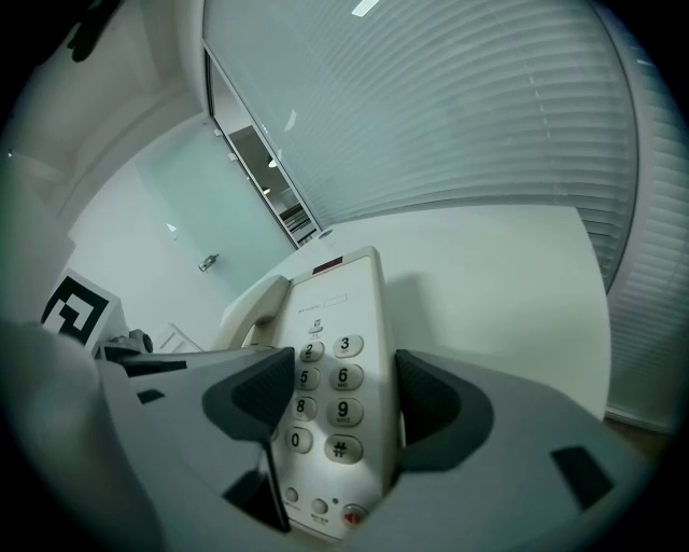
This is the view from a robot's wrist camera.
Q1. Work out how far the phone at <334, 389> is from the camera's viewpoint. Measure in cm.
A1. roughly 8.3 centimeters

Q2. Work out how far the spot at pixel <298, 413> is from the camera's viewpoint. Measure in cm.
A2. roughly 7.9 centimeters

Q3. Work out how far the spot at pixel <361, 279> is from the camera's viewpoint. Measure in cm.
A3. roughly 12.2 centimeters

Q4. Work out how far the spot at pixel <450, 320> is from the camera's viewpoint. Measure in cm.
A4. roughly 13.5 centimeters

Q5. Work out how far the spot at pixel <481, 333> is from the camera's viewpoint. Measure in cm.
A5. roughly 10.9 centimeters

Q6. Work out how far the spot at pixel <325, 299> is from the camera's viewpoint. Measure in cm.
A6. roughly 12.4 centimeters

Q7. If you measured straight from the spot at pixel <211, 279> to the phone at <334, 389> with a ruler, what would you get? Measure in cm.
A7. roughly 172.1 centimeters

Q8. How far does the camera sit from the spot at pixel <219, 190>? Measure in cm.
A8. roughly 118.5 centimeters

